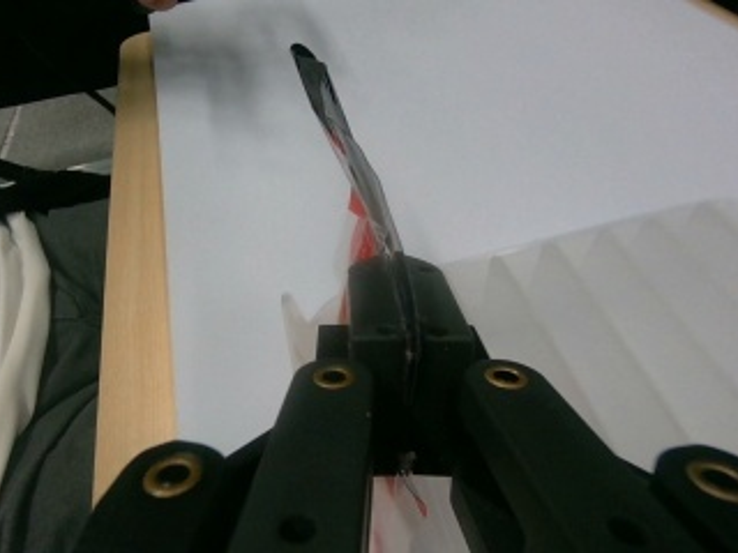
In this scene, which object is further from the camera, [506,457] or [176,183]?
[176,183]

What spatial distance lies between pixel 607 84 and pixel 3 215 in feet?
1.779

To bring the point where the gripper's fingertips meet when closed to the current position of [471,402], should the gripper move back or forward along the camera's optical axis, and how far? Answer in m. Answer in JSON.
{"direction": "back", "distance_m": 0.040}

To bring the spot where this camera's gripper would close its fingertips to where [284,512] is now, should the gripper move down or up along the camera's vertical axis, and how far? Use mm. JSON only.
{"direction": "down", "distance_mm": 17}

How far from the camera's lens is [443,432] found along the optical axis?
0.084 m

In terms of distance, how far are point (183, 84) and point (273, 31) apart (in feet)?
0.392

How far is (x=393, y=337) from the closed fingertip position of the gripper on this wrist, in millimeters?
32

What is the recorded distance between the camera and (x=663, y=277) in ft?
0.925

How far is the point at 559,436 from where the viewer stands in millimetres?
62

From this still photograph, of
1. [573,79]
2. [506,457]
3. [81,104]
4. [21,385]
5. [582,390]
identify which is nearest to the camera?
[506,457]

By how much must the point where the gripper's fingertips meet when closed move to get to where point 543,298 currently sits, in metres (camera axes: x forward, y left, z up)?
(0.153, -0.088, -0.005)

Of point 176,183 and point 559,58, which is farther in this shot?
point 559,58

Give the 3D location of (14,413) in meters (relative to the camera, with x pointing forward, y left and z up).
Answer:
(0.306, 0.227, -0.088)

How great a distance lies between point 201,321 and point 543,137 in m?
0.274

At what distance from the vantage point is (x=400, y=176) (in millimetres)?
361

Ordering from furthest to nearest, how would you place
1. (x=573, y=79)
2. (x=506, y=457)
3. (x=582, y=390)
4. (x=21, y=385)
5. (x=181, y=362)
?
(x=573, y=79)
(x=21, y=385)
(x=181, y=362)
(x=582, y=390)
(x=506, y=457)

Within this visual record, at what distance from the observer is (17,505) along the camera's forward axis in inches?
10.94

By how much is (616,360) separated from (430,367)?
212 millimetres

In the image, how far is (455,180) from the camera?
354 mm

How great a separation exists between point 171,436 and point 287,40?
1.341 ft

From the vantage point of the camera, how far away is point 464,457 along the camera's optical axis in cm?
7.9

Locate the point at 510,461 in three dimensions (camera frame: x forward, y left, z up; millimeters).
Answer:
(60, -17, -22)

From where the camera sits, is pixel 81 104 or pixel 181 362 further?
pixel 81 104

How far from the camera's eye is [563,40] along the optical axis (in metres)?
0.458

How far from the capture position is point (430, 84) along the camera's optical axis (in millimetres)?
432

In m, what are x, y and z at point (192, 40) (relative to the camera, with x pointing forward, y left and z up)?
(0.524, 0.189, 0.253)

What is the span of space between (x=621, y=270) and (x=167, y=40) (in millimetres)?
504
